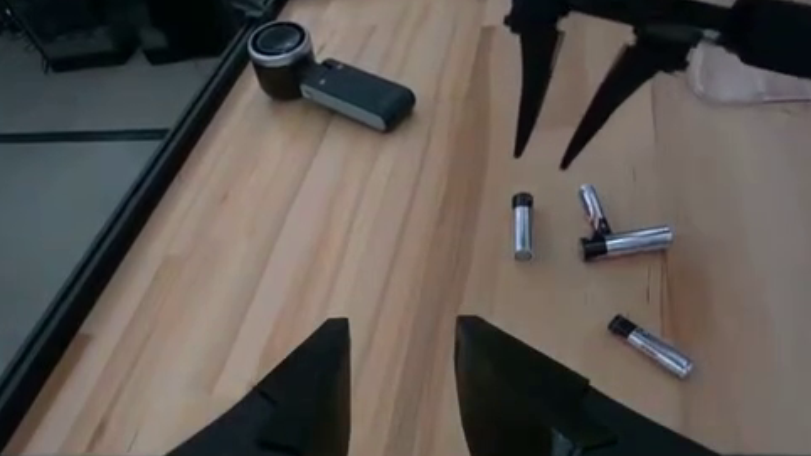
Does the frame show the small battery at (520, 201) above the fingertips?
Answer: Yes
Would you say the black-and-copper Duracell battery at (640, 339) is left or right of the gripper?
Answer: Right
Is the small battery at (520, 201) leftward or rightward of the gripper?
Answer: Right
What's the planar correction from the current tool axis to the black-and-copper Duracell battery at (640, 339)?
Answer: 14.4 cm to the right, 8.5 cm down
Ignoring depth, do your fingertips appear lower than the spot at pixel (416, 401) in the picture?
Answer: No
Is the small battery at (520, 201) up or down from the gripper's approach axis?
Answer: Down
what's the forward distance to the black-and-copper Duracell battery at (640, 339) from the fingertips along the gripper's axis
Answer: About 15.4 cm
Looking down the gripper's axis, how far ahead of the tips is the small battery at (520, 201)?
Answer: About 25.0 cm
